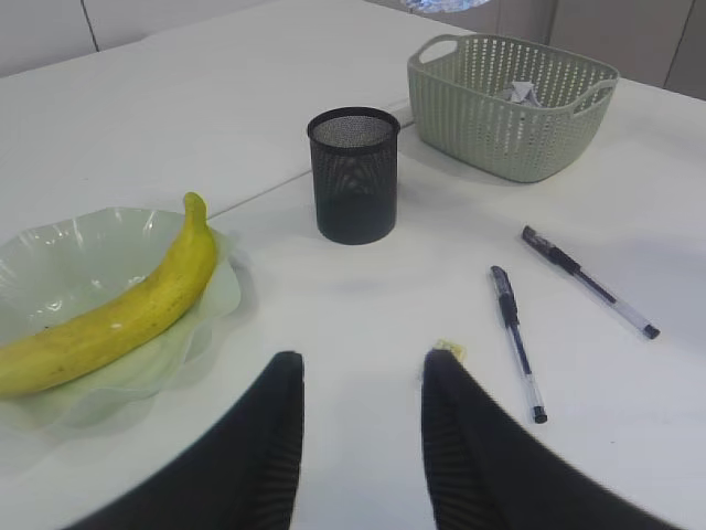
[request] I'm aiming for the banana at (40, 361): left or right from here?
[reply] left
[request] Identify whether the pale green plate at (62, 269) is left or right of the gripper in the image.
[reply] left
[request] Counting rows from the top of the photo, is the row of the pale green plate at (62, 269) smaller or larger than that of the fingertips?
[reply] smaller
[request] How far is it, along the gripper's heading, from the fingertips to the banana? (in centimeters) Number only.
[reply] 21.0
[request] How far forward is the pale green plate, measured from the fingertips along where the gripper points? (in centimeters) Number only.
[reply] 31.3
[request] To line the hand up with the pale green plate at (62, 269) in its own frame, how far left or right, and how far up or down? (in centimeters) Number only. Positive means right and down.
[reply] [-24.6, 10.8]
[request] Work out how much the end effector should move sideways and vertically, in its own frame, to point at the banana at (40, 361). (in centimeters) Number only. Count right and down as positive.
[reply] [-21.2, 12.9]
